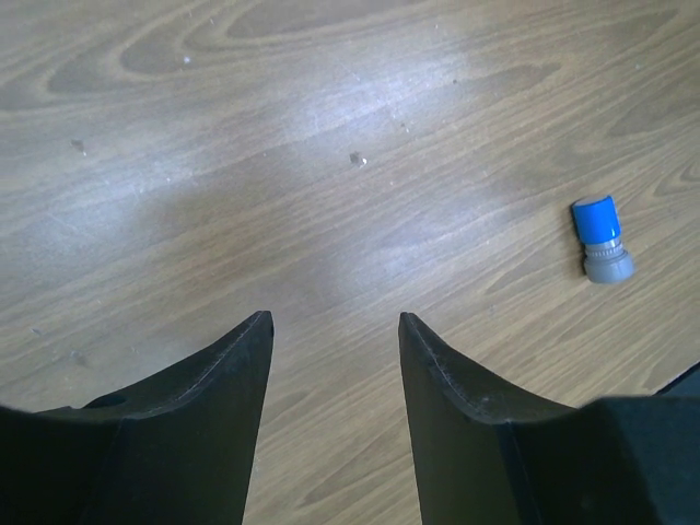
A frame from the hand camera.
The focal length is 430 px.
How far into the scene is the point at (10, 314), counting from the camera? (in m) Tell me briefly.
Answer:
About 0.214 m from the camera.
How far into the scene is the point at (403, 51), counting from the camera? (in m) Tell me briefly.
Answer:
About 0.269 m from the camera.
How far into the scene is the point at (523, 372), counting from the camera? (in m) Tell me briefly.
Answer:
About 0.342 m from the camera.
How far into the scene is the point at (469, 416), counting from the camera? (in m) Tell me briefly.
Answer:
About 0.061 m from the camera.
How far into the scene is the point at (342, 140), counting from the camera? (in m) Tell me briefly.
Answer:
About 0.263 m from the camera.
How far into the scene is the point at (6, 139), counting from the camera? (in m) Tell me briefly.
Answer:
About 0.204 m from the camera.
